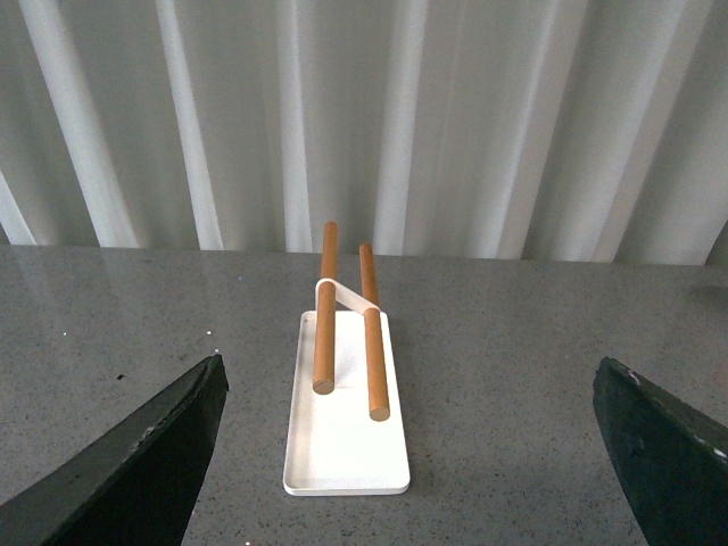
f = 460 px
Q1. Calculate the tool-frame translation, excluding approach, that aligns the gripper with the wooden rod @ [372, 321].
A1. left by 1 millimetre and down by 164 millimetres

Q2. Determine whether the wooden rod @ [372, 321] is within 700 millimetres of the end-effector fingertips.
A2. yes

